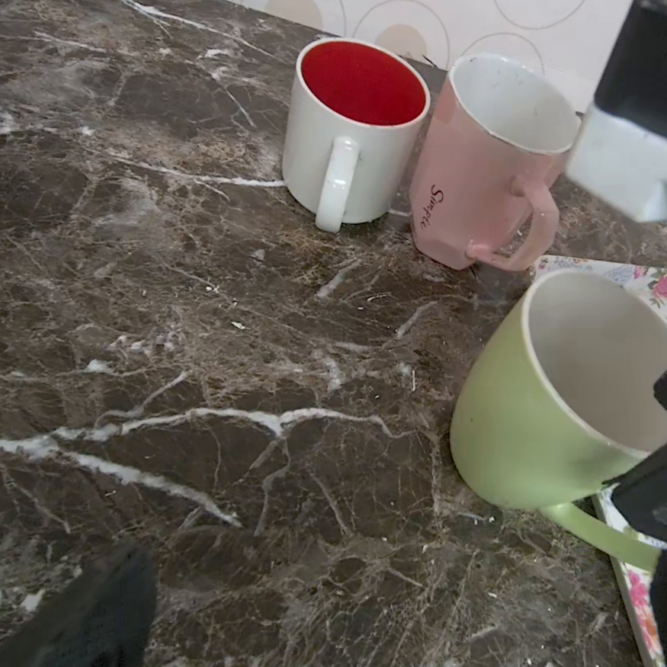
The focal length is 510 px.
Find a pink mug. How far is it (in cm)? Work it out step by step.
Location: (482, 165)
Endpoints: (422, 146), (553, 185)
Size in pixels = sqrt((553 - 422)^2 + (185 - 146)^2) = 137 px
True size: about 7.7 cm
Depth = focal length * true size / size in pixels = 510 * 7.7 / 137 = 28.7 cm
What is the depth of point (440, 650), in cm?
22.4
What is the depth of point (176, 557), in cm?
21.5
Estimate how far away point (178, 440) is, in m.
0.24
